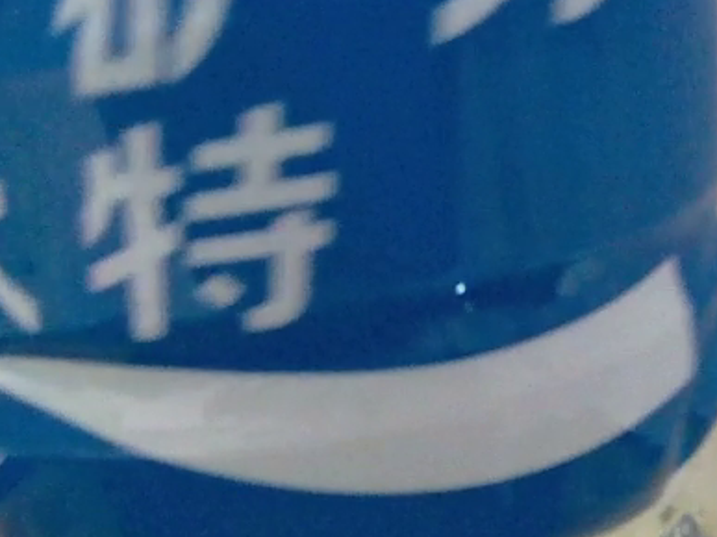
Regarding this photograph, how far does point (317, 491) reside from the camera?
0.195 ft

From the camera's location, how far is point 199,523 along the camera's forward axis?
0.060 metres

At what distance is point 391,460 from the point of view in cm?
6.0

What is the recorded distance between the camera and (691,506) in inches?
3.65

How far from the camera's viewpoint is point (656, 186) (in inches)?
3.18

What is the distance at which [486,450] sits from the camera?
0.061 m

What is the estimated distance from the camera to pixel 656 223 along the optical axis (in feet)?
0.266

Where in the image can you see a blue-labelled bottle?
(295, 165)
